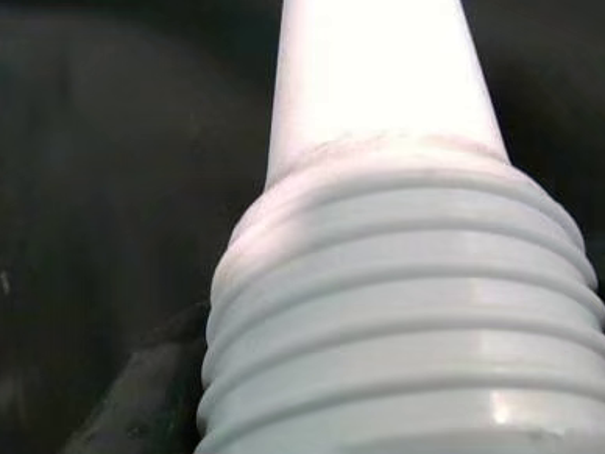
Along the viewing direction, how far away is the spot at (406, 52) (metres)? Approx. 0.091m.
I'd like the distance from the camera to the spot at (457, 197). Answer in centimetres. Approx. 6.3cm.
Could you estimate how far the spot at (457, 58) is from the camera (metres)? Approx. 0.092m.
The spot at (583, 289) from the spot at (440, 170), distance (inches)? Approx. 0.7in.
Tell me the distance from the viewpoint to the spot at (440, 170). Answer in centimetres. Approx. 6.4cm.
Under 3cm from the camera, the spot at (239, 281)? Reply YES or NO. NO.
